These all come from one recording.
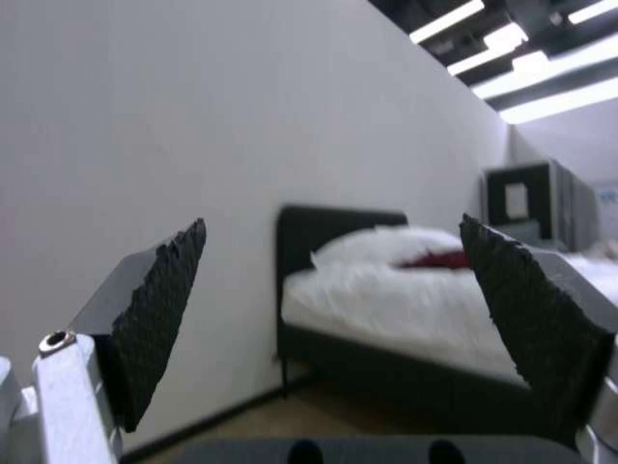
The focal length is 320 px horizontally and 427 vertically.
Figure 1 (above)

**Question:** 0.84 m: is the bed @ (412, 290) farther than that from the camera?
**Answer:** yes

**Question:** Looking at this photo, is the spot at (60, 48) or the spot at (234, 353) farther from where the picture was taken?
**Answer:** the spot at (234, 353)

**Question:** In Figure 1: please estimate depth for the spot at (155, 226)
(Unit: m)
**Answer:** about 1.38 m

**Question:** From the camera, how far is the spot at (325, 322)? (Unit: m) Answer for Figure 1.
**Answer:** about 1.53 m

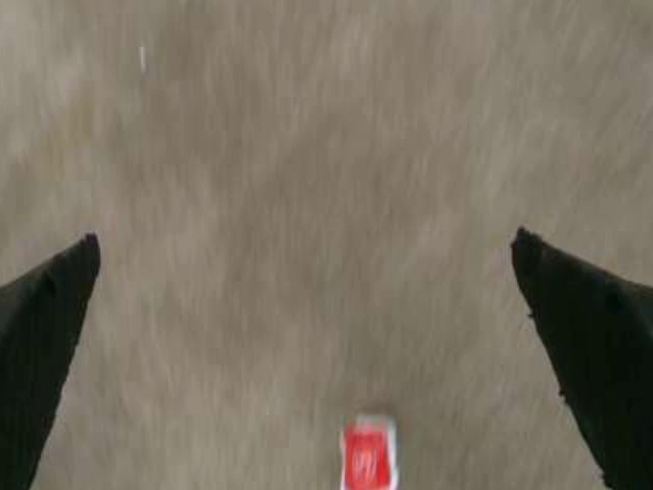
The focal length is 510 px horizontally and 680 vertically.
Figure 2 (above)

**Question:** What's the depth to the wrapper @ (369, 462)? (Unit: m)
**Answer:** about 0.38 m

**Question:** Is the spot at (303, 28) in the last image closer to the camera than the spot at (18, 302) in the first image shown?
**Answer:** yes

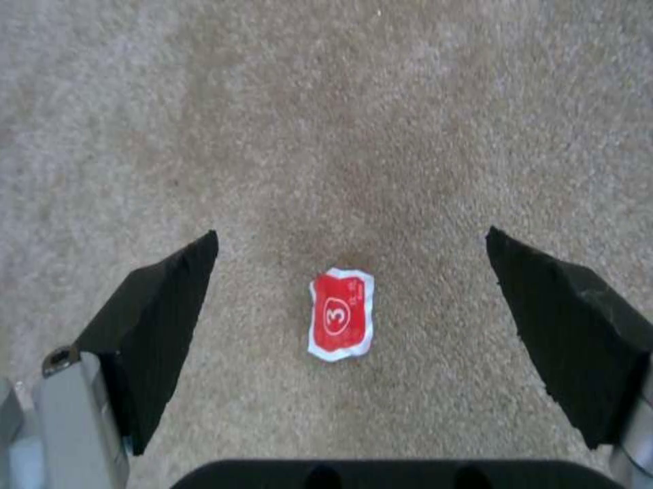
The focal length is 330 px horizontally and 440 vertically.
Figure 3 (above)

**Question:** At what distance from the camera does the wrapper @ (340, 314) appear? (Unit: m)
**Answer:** about 0.22 m

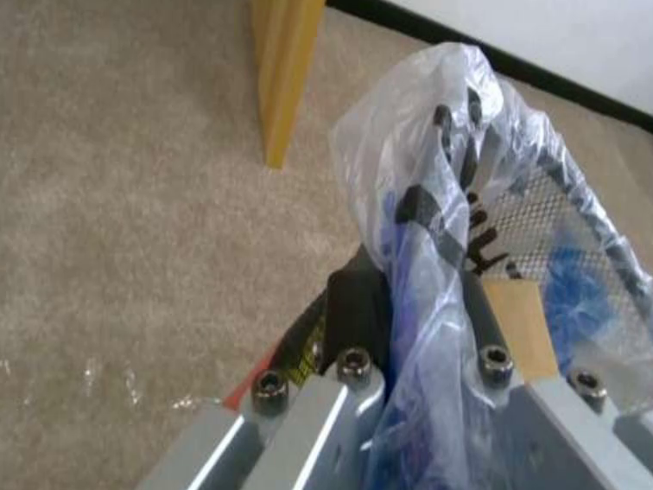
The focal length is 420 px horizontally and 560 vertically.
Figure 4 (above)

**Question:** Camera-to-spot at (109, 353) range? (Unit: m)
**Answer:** about 0.45 m

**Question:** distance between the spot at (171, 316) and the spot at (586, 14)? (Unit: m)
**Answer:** about 1.27 m

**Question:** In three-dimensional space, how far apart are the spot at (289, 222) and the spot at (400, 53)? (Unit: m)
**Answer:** about 0.58 m

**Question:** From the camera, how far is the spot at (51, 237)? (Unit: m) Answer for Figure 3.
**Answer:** about 0.27 m

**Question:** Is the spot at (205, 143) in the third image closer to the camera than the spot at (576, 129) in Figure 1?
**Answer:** yes

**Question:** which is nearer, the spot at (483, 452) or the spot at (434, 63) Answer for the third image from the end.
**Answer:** the spot at (483, 452)

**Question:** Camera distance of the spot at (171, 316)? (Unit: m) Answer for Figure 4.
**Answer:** about 0.50 m

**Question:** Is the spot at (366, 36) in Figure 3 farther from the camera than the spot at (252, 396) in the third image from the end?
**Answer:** no

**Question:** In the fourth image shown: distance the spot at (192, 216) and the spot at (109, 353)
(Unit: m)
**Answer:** about 0.18 m

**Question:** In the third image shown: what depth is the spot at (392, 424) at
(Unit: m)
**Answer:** about 0.22 m

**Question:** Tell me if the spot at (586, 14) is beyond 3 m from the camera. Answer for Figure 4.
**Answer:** no

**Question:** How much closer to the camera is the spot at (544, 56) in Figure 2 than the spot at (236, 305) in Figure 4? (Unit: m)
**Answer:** 0.12 m

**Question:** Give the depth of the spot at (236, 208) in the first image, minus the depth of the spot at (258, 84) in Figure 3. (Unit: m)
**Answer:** 1.42 m

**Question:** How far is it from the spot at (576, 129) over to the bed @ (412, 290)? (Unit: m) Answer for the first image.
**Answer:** about 4.80 m

